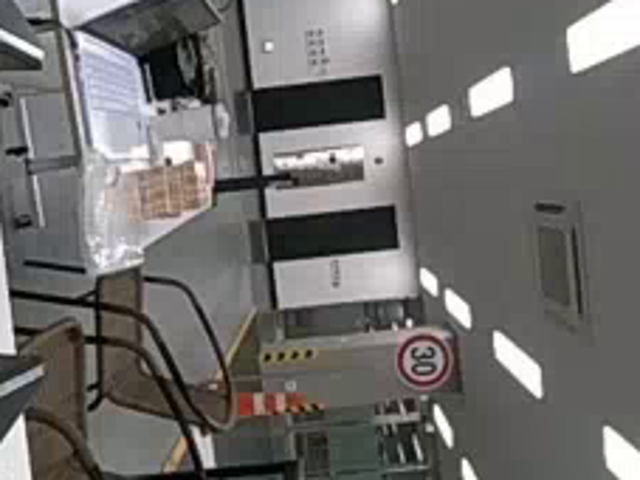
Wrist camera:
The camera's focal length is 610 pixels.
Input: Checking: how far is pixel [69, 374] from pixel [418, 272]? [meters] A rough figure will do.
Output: Looks like 8.2 m.
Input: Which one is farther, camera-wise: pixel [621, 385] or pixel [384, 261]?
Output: Pixel [384, 261] is further away.
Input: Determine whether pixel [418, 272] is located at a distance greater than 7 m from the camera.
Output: yes
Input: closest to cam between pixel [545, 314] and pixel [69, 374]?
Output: Pixel [69, 374] is nearer the lens.
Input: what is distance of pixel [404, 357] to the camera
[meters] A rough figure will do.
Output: Depth: 4.9 m.
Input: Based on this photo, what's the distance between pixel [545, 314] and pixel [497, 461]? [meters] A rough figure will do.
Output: About 2.8 m.
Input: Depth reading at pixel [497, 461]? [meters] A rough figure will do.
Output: Approximately 6.8 m.
